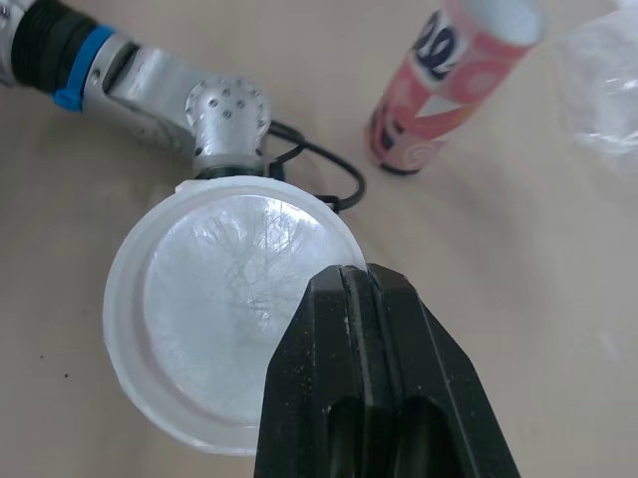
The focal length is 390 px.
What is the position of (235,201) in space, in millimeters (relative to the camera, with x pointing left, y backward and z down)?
(23, -103, -10)

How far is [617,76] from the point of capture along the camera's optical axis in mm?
427

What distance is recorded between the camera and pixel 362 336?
0.066m

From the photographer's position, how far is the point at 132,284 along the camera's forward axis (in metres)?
0.097

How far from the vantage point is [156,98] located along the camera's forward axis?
0.789 ft

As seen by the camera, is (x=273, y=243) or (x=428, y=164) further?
(x=428, y=164)

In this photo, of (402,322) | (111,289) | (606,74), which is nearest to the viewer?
(402,322)

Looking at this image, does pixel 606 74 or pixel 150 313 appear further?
pixel 606 74

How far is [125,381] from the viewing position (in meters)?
0.091

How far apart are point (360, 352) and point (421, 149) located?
0.275 meters

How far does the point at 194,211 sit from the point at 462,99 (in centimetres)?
22.0

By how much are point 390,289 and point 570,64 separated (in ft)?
1.728

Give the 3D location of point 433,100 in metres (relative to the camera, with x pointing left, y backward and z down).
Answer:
(-0.076, -0.264, -0.096)

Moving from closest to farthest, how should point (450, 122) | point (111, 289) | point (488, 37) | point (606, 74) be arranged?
point (111, 289) → point (488, 37) → point (450, 122) → point (606, 74)

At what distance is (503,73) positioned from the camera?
24.4 centimetres

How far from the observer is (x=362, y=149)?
13.35 inches

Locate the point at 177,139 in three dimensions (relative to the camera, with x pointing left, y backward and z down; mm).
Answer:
(94, -255, -66)

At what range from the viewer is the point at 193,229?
0.336 feet

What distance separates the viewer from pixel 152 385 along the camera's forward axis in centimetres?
9.4

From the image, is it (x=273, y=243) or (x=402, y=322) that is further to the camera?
(x=273, y=243)

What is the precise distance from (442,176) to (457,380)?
0.316 m

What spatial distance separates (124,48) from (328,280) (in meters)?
0.230

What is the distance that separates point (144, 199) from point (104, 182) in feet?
0.095
